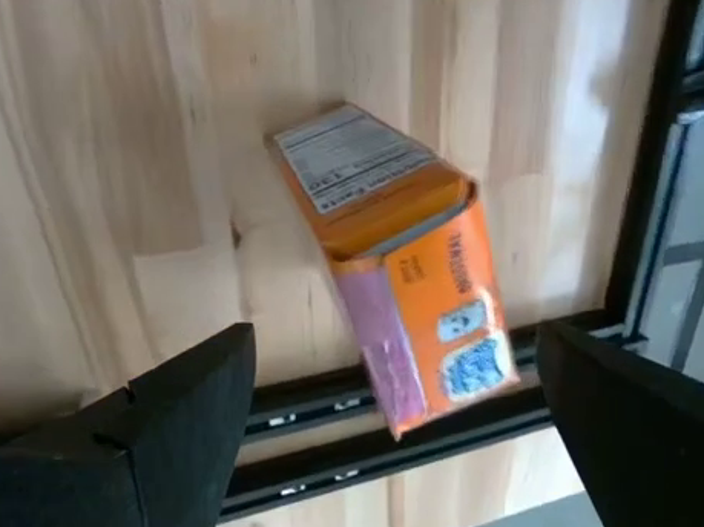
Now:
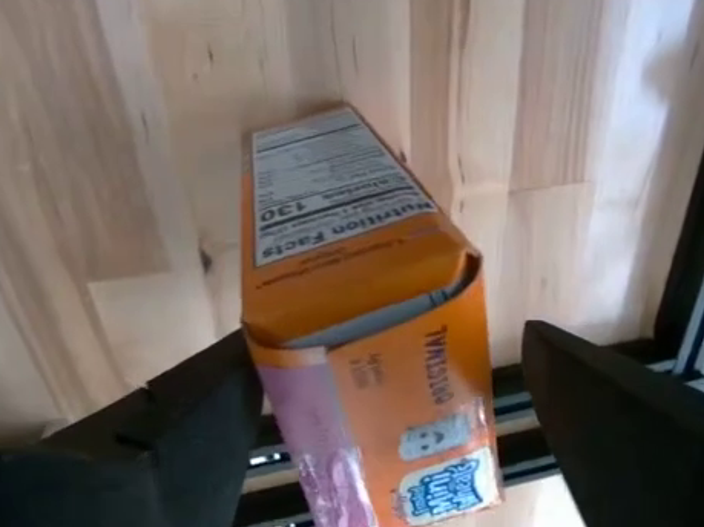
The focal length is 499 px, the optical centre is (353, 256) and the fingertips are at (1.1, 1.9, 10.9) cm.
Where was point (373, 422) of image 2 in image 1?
[418, 310]
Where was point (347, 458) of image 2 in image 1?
[402, 343]
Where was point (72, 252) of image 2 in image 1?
[121, 227]
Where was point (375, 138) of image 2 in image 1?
[379, 124]
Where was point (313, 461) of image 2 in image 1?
[379, 348]
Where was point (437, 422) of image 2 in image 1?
[463, 308]
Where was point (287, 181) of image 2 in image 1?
[320, 162]
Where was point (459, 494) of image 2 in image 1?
[485, 371]
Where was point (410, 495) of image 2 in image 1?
[449, 374]
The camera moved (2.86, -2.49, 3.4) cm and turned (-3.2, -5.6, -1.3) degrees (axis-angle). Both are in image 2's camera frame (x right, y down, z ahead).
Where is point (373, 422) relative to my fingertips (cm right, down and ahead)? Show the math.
Match in image 1: (418, 310)
Lens distortion: small
Without the rotation = (418, 310) rotated by (3.2, 5.6, 1.3) degrees = (467, 285)
Disparity in y = 285 − 422 = -137 px
Pixels from centre = 285 − 256 = 29 px
Depth = (focal length × move down − pixels from centre × move ahead) / disparity = (499 × (-2.49) − 29 × 3.4) / (-137) = (-1242.51 − 98.6) / (-137) = -1341.11 / (-137) = 9.8 cm
Right of the camera = (x − centre x) × depth / focal length = (373 − 353) × 9.8 / 499 = 0.4 cm
Down from the camera = (y − centre y) × depth / focal length = (422 − 256) × 9.8 / 499 = 3.3 cm
From the fingertips = (right, down, depth) − fingertips = (0.4, 3.3, 9.8) − (1.1, 1.9, 10.9) = (-0.7, 1.4, -1.1) cm
Between the fingers? yes
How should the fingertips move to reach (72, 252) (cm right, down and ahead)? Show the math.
Match in image 1: (121, 227)
Lens distortion: small
Without the rotation = (121, 227) rotated by (3.2, 5.6, 1.3) degrees = (178, 196)
Disparity in x = 178 − 72 = 106 px
Pixels from centre = 178 − 353 = -175 px
Depth = (focal length × move right − pixels from centre × move ahead) / disparity = (499 × 2.86 − (-175) × 3.4) / 106 = (1427.14 − (-595)) / 106 = 2022.14 / 106 = 19.1 cm
Right of the camera ≈ -10.9 cm
Down from the camera ≈ -0.2 cm
From the fingertips = (right, down, depth) − fingertips = (-10.9, -0.2, 19.1) − (1.1, 1.9, 10.9) = (-12.0, -2.1, 8.2) cm
Between the fingers? no
